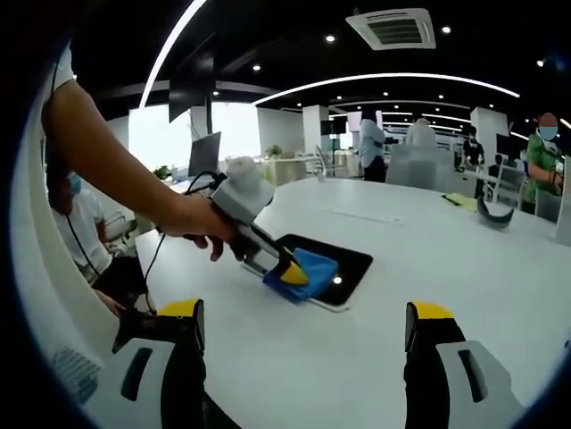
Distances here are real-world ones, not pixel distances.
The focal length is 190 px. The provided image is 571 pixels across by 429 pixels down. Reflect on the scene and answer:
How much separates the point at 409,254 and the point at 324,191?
0.619 meters

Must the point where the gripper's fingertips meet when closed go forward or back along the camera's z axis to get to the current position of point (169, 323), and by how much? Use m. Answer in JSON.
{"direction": "back", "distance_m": 0.060}

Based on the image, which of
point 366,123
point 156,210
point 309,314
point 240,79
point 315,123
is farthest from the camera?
point 315,123

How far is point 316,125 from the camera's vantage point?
5536 millimetres

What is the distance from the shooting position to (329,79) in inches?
132.72

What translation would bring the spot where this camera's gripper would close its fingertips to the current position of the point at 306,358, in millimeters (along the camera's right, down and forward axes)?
(1, 106, 44)

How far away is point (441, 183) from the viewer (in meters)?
0.863

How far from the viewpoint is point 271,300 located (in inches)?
10.62

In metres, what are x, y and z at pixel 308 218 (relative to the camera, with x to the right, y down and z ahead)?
(0.039, 0.001, 0.590)

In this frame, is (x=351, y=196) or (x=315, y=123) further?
(x=315, y=123)

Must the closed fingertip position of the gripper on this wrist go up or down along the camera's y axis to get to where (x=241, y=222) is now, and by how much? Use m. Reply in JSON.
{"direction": "up", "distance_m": 0.050}

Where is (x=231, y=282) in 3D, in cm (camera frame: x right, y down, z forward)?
(-11.7, 11.7, 31.3)

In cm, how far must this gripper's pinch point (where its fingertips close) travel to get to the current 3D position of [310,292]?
14.7

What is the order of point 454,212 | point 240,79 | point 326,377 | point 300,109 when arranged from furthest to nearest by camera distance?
point 300,109 > point 240,79 > point 454,212 > point 326,377

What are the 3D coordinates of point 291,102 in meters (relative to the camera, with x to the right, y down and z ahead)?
(-0.159, -3.921, 5.514)

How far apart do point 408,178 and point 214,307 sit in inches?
46.66

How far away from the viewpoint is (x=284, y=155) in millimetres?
4609

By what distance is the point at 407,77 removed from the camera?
2941 mm

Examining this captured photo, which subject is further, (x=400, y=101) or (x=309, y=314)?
(x=400, y=101)

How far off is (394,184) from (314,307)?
1.081 meters

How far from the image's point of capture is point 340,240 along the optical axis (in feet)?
1.429

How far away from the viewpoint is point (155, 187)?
0.183 metres

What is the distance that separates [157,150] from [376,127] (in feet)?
14.115

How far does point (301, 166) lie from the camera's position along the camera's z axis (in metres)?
4.763

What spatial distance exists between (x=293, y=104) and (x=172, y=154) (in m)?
4.279

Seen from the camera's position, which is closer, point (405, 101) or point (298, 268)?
point (298, 268)

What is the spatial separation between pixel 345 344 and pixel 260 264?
153 millimetres
